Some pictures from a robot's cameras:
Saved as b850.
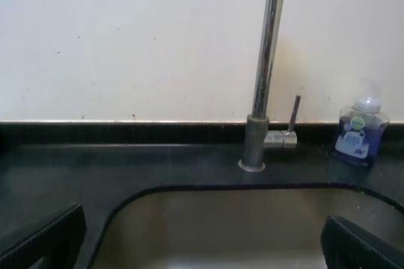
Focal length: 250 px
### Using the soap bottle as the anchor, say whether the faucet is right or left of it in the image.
left

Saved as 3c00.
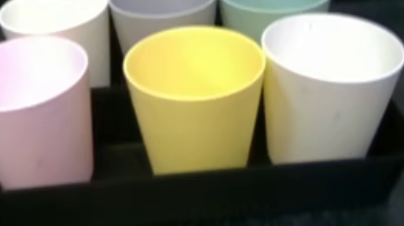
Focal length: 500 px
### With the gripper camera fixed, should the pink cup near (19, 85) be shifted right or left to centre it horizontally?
right

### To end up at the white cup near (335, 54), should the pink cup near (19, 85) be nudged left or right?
right

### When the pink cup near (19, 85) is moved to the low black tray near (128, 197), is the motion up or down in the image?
down

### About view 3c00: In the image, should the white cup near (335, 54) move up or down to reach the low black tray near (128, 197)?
down

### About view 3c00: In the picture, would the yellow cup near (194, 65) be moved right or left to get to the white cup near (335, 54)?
right

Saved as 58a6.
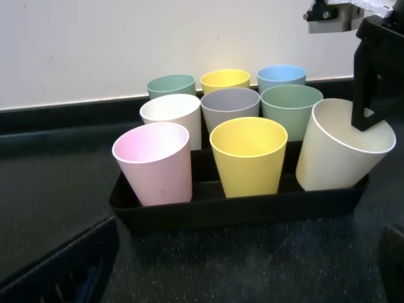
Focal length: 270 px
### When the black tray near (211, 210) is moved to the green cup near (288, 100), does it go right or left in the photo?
right

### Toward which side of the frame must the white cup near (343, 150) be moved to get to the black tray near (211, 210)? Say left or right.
left

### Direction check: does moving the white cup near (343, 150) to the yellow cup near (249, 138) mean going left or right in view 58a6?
left

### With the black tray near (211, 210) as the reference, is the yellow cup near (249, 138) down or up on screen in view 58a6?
up

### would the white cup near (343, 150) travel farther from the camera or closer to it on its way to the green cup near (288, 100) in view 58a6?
farther

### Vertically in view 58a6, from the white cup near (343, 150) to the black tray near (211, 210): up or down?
down

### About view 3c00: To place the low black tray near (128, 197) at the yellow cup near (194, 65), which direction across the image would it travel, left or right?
right

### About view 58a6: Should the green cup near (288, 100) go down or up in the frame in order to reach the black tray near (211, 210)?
down

